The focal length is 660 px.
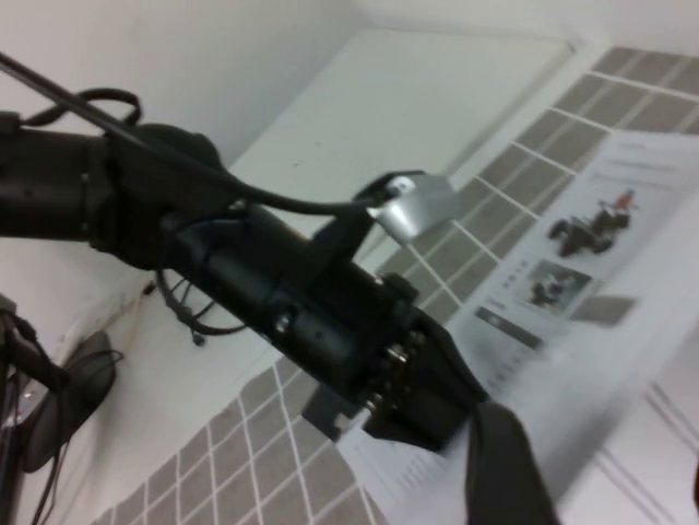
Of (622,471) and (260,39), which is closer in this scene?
(622,471)

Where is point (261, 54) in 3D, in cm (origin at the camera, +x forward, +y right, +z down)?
(112.5, -14.6, -37.7)

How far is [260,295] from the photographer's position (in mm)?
310

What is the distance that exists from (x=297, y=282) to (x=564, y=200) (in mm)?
189

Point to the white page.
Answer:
(568, 376)

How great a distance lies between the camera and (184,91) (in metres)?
1.11

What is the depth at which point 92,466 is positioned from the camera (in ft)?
2.36

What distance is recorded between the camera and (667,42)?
0.46 meters

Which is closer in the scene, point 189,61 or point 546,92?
point 546,92

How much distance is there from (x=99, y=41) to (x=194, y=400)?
0.67 m

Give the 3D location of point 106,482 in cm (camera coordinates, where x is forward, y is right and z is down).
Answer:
(66.5, -24.0, 20.4)

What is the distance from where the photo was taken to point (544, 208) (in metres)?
0.42

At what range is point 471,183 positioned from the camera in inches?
19.86

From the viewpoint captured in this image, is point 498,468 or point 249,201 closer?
point 498,468

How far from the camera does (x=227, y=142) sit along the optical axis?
1178 mm

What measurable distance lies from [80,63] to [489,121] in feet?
2.43

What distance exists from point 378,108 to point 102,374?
0.49m

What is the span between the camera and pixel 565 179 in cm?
42.4
